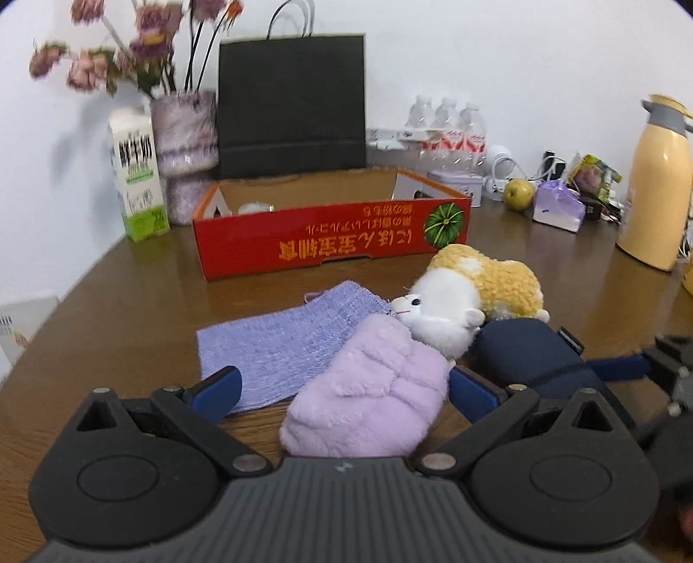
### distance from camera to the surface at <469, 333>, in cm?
19.7 cm.

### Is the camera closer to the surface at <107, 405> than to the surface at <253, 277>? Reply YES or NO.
YES.

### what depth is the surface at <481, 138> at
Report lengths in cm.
61.3 cm.

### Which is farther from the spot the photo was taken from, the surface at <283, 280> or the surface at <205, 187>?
The surface at <205, 187>.

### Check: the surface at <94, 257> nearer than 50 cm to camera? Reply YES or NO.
NO.

